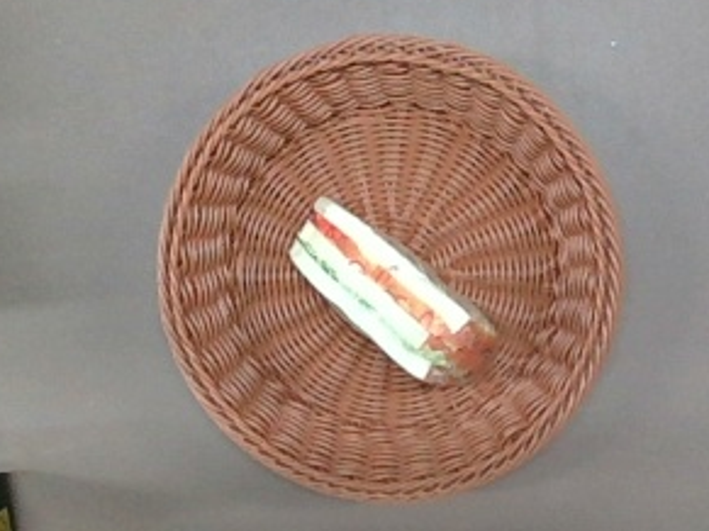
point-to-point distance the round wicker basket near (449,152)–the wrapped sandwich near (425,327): 15 cm
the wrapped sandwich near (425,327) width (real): 5 cm
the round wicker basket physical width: 29 cm
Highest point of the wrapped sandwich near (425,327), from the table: 13 cm
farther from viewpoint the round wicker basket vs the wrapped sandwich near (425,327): The round wicker basket
